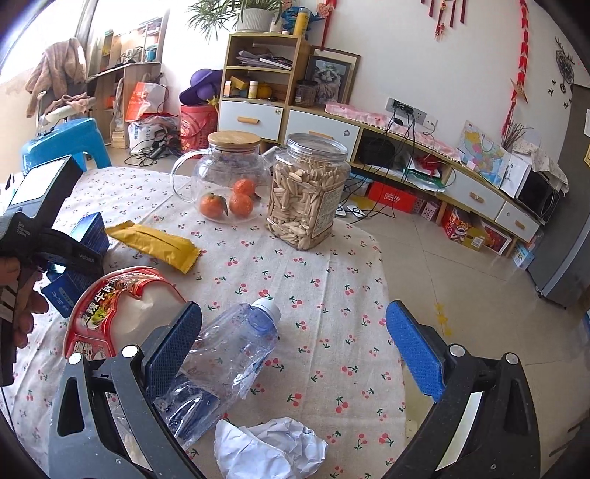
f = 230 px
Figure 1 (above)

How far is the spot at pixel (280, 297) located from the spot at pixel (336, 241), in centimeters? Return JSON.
{"answer_cm": 14.7}

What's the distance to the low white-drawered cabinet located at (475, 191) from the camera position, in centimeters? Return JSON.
{"answer_cm": 98.9}

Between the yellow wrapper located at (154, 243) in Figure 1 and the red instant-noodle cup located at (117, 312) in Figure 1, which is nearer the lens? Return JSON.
{"answer": "red instant-noodle cup"}

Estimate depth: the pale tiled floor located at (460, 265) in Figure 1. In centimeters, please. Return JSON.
{"answer_cm": 94.6}

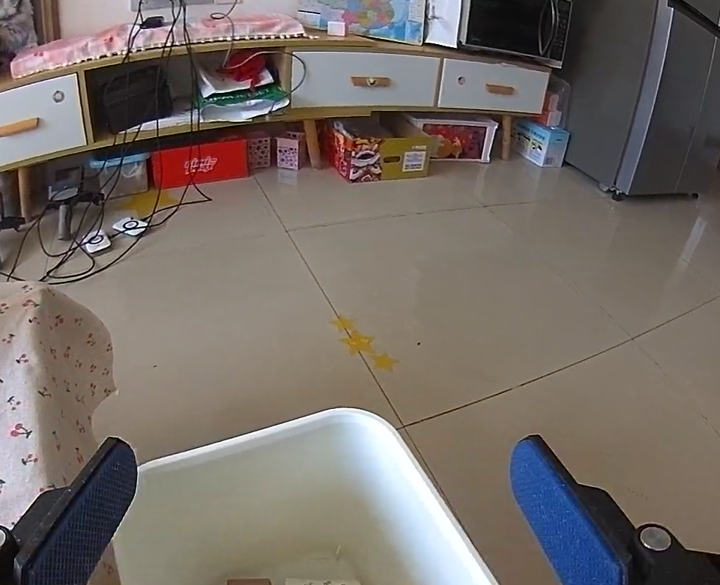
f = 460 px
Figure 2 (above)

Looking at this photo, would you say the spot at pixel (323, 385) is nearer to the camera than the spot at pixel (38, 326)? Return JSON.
{"answer": false}

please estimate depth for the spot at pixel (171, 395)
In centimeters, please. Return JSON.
{"answer_cm": 66.5}

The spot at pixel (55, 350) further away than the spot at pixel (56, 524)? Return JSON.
{"answer": true}

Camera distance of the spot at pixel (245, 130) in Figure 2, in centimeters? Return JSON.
{"answer_cm": 128.3}

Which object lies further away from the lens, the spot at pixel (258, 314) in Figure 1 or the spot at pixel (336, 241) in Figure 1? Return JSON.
{"answer": "spot at pixel (336, 241) in Figure 1"}

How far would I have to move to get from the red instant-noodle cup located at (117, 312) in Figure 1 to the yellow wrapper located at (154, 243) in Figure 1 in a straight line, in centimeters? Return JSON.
{"answer_cm": 14.1}

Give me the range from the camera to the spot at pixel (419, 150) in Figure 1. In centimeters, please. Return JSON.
{"answer_cm": 105.5}

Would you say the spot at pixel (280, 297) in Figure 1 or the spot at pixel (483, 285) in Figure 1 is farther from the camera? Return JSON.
{"answer": "spot at pixel (483, 285) in Figure 1"}

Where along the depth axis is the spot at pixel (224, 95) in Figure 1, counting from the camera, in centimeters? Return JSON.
{"answer_cm": 102.7}

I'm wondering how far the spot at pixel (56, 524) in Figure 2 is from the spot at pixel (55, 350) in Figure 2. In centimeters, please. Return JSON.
{"answer_cm": 36.9}

